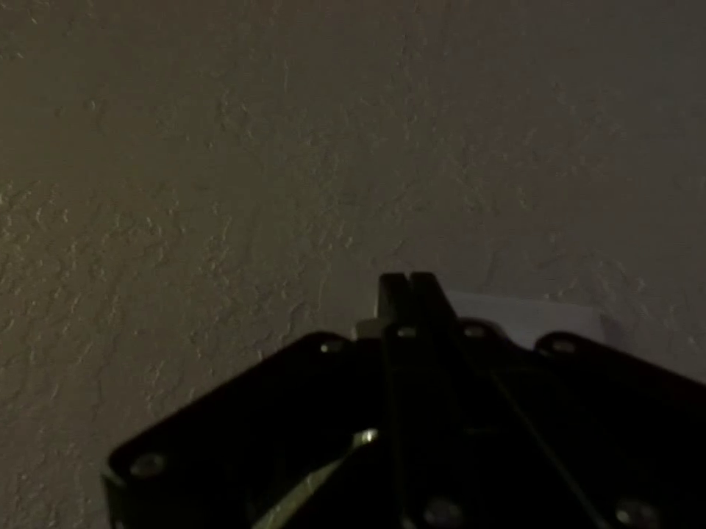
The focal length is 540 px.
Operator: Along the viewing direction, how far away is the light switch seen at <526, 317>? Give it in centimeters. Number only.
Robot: 20.3
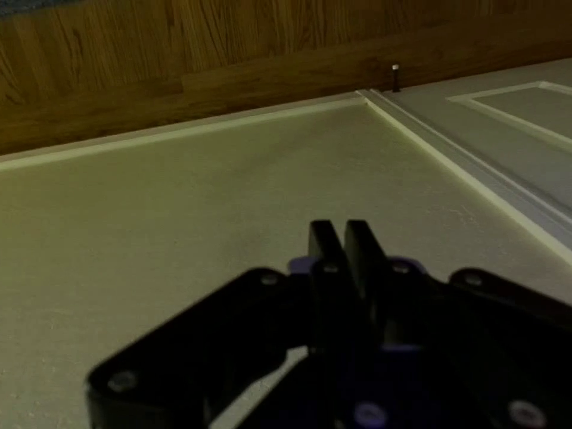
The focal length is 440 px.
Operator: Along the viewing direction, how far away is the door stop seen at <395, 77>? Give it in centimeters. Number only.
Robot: 128.9
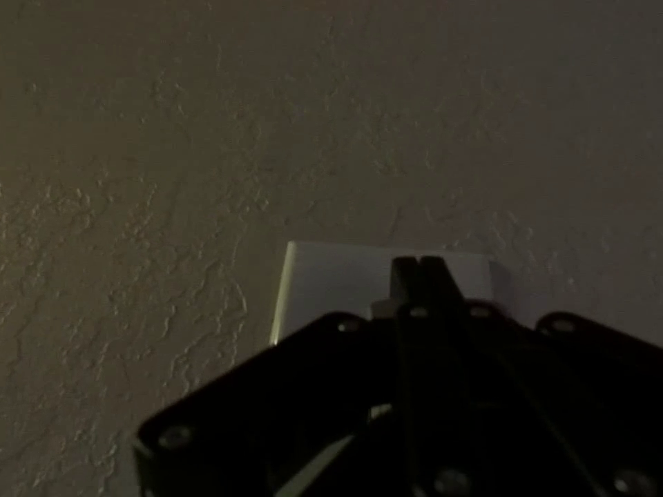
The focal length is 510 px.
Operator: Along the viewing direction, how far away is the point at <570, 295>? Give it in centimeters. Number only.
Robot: 19.3
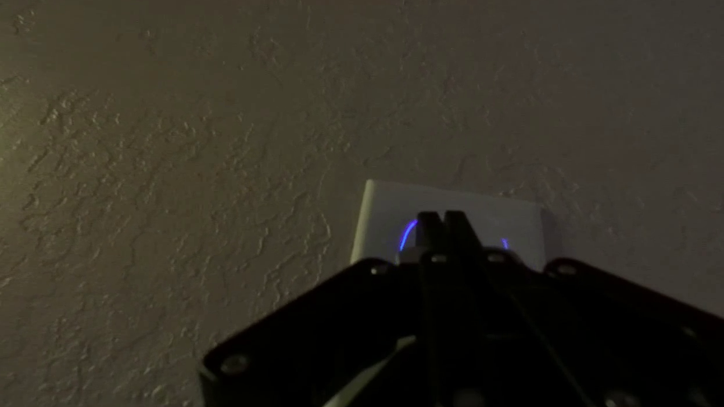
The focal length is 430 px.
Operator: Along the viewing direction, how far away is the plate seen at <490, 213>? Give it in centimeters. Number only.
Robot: 19.3
